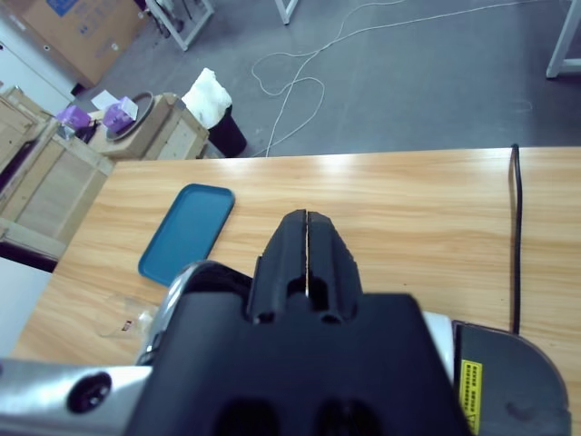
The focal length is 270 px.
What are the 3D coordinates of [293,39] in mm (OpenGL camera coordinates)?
(-34, 1545, -2167)

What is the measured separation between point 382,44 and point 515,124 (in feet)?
3.396

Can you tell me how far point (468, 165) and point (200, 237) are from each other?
1.673 ft

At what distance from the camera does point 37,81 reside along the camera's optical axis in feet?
9.045

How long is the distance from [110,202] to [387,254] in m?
0.739

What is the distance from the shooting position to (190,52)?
8.904 ft

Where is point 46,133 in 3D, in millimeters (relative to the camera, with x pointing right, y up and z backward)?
(-766, 296, -802)

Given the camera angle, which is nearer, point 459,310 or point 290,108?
point 459,310

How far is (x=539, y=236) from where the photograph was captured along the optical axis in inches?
13.94

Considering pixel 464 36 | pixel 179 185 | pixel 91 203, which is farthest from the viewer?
pixel 464 36

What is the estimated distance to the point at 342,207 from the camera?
47.9 centimetres

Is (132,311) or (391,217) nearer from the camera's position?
(391,217)

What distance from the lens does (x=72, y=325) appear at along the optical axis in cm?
58.5

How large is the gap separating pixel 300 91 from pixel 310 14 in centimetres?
96.3

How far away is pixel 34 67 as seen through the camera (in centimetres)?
271.2

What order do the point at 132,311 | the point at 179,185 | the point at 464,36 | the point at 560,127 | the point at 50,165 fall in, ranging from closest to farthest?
1. the point at 132,311
2. the point at 179,185
3. the point at 50,165
4. the point at 560,127
5. the point at 464,36

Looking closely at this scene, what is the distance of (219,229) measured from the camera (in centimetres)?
55.0

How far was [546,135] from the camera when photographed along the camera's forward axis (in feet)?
3.806

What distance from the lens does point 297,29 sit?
7.301 ft

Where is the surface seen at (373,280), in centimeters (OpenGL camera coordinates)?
(11.4, -7.4, -40.5)

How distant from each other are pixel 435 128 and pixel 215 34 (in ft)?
8.162

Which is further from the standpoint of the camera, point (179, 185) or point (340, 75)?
point (340, 75)

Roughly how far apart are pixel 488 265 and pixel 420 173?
17.8cm
